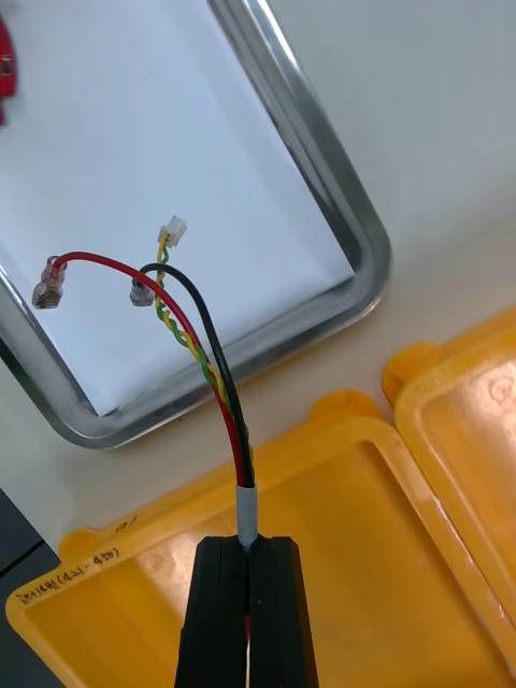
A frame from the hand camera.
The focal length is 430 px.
Distance of the surface at (486, 484) from the lens, in centimeters?

31.1 centimeters

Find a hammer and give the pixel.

not in this picture

What's the depth of the surface at (174, 461) in this frame, in centimeters?

33.3 centimeters

i need the depth for the orange bin @ (354, 517)
Measure in centimeters.

32.9 centimeters

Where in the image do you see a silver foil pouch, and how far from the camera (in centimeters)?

no silver foil pouch in this image

